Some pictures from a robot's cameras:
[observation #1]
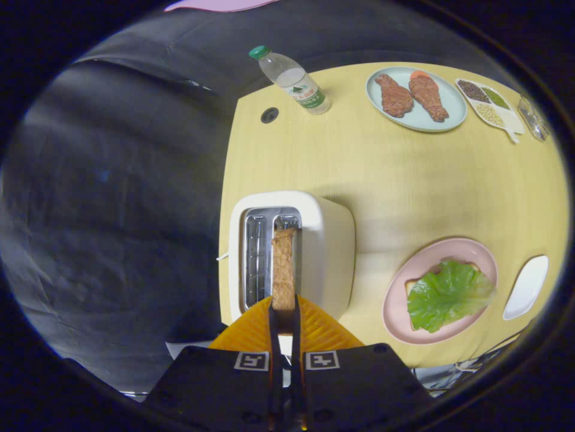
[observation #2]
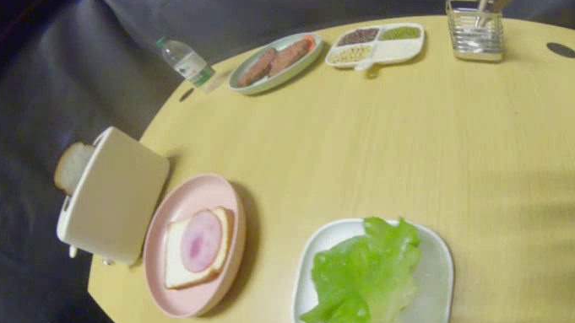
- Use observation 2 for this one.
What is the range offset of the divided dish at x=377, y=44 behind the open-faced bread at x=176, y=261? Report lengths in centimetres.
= 8.3
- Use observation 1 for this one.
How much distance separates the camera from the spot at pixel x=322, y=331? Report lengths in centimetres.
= 8.9
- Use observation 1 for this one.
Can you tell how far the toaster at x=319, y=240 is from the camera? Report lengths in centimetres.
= 17.4
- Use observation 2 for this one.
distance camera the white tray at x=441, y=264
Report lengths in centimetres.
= 17.7
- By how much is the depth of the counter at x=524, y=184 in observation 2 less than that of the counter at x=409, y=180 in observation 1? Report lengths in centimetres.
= 9.3
